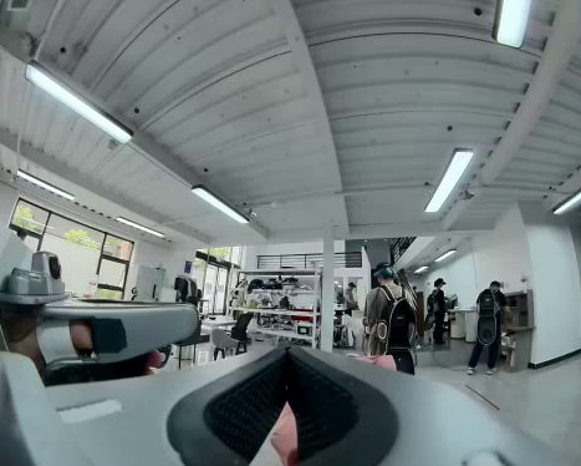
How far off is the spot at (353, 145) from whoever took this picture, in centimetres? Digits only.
187

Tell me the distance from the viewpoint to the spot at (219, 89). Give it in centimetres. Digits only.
135

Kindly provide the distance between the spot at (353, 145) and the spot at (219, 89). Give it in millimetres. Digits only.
1374

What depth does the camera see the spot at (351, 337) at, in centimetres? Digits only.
323

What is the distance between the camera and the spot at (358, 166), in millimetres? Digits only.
2178

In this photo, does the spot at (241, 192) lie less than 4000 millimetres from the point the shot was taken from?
Yes

